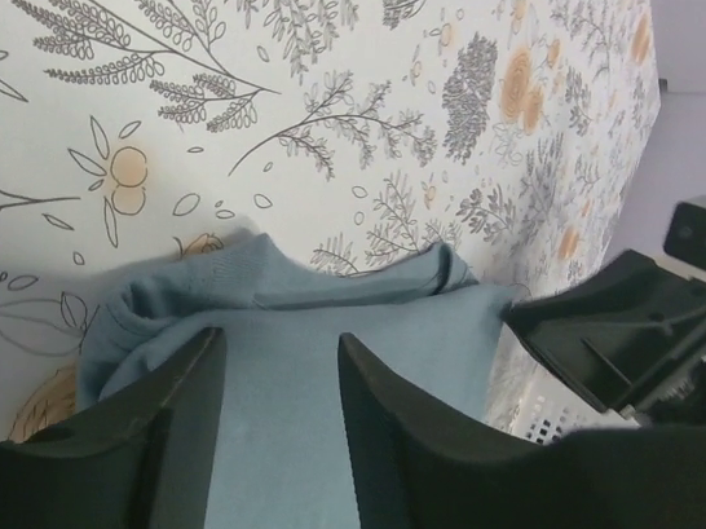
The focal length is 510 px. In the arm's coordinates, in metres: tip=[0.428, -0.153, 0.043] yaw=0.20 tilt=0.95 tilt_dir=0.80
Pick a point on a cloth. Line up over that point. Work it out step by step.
Cloth: pixel (282, 518)
Going straight down, the gripper lands at: (232, 321)
Offset right in the picture: about 0.016 m
Offset up in the picture: about -0.092 m
Picture right, in the arm's axes = (cos(yaw), sin(yaw)) = (cos(0.20), sin(0.20)) = (0.980, 0.199)
Picture up, in the arm's axes = (-sin(yaw), cos(yaw)) = (-0.199, 0.980)
Move = offset right * picture right + offset up * picture up = 0.016 * (0.980, 0.199) + (-0.092) * (-0.199, 0.980) = (0.034, -0.087) m
Target = tip + move = (0.428, -0.153) + (0.034, -0.087) = (0.462, -0.240) m
Length of the move = sqrt(0.034^2 + (-0.087)^2) = 0.093 m
Lined up before the move (within 0.02 m)? 0.093 >= 0.02, so no
